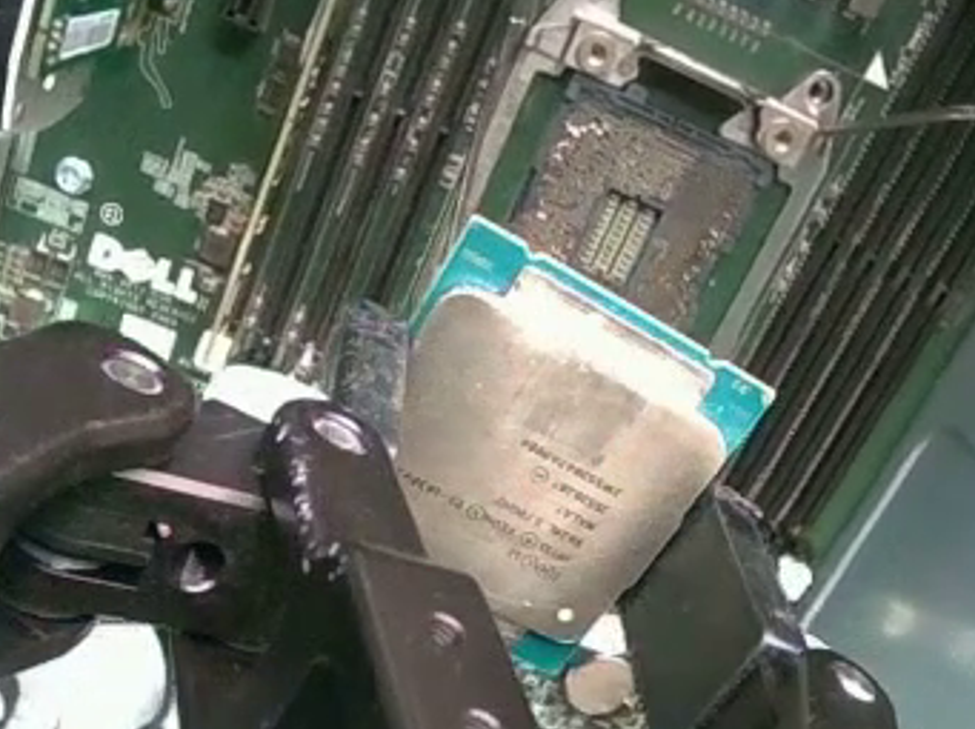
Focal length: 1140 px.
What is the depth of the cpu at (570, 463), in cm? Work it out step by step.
True span ≈ 4.1 cm
Opposite edges: (408, 365), (677, 528)
Span in pixels = √((677 − 408)² + (528 − 365)²) = 315 px
Distance from the camera = focal length × true span ÷ span in pixels = 1140 × 4.1 ÷ 315 = 14.8 cm
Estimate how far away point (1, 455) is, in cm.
8.5
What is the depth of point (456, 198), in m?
0.263
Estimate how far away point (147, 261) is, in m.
0.269
